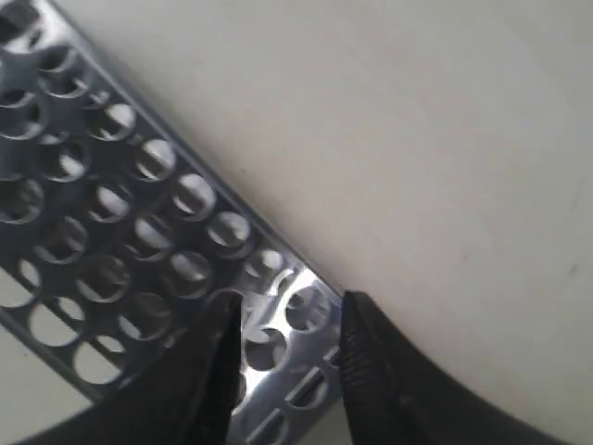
What is the depth gap between the gripper fingertips and the rack near (140,205), along the approach direction only? Answer: About 0.092m, forward only.
How far laterally do the gripper fingers have to travel to be aligned with the rack near (140,205)? Answer: Something like 0.068m to the left.
